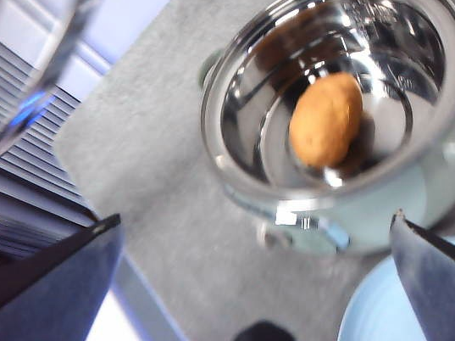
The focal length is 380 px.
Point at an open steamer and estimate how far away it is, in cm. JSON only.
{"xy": [389, 194], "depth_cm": 27.2}
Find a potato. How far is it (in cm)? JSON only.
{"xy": [325, 120], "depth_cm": 34.0}
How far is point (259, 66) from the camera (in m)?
0.406
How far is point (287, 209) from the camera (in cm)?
28.7
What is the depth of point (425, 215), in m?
0.311
